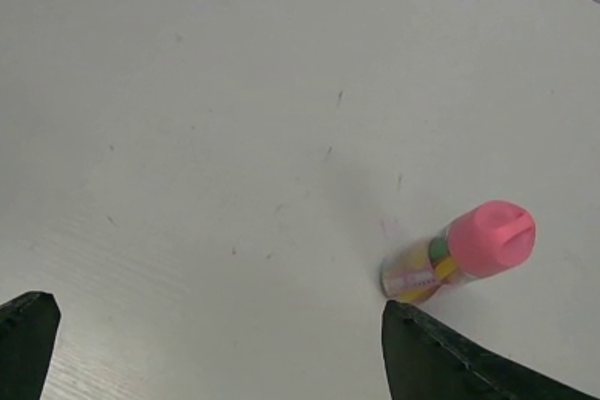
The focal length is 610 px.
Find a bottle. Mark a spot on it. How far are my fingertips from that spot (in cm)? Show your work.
Where the fingertips would meet: at (215, 310), depth ~ 14.9 cm
Bottle: at (491, 237), depth ~ 34.4 cm
Ahead = object depth - fingertip depth = 34.4 - 14.9 = 19.5 cm
Right of the fingertips ~ 15.0 cm
Down from the fingertips ~ -1.9 cm
Total distance = sqrt(ahead**2 + right**2 + down**2) = sqrt(19.5**2 + 15.0**2 + (-1.9)**2) = 24.7 cm
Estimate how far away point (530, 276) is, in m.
0.50
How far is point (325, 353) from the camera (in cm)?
43.2
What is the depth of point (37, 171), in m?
0.42
